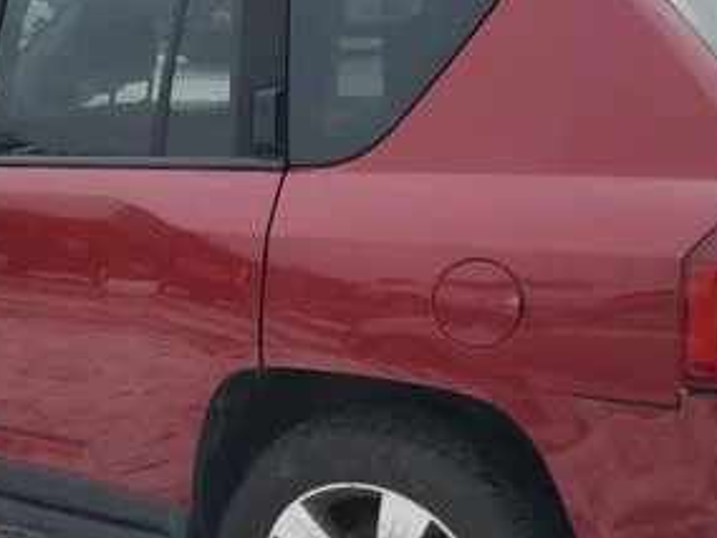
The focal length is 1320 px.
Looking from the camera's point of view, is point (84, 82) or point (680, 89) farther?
point (84, 82)

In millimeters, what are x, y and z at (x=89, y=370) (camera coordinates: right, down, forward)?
(-618, 232, 2992)

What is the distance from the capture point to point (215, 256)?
2.78m

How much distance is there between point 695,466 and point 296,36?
120cm

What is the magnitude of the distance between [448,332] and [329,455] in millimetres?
401

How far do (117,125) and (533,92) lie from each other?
0.99 metres

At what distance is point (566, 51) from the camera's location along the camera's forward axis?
2.60 metres

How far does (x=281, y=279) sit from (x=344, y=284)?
147mm

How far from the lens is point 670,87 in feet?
8.28

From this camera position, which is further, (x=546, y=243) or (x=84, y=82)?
(x=84, y=82)

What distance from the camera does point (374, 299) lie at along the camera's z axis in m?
2.61

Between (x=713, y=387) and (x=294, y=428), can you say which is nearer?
(x=713, y=387)

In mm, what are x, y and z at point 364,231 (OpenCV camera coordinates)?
(11, -74, 2632)

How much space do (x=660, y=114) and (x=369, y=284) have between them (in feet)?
2.03

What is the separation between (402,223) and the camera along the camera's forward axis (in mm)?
2603

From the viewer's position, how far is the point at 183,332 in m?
2.84

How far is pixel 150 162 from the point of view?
2.94 m

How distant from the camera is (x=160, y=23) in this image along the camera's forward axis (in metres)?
3.02

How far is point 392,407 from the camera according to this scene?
276cm

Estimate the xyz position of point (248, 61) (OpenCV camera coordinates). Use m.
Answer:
(-0.24, -0.45, 2.87)

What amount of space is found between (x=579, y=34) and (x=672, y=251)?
48 centimetres
